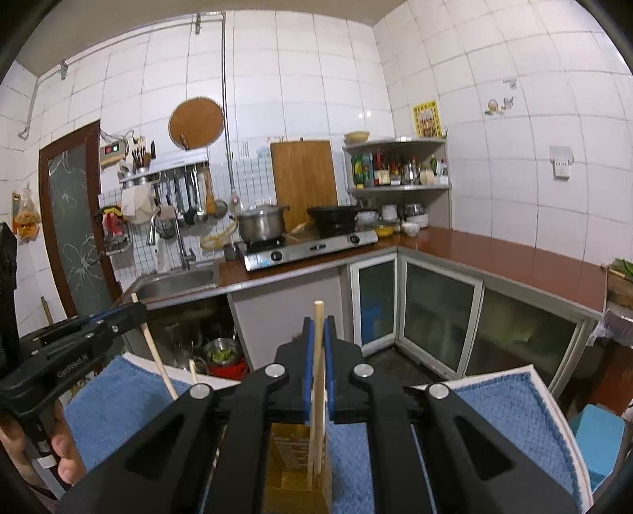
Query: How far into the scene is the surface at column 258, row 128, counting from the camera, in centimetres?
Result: Around 141.1 cm
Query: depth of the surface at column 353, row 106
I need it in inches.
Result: Around 64.1 in
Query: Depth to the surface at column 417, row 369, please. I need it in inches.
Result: Around 51.4 in
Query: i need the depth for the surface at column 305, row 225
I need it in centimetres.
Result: Around 162.8 cm
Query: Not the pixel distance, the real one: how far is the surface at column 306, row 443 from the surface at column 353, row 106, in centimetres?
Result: Around 201.3 cm
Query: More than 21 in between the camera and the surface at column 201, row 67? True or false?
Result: True
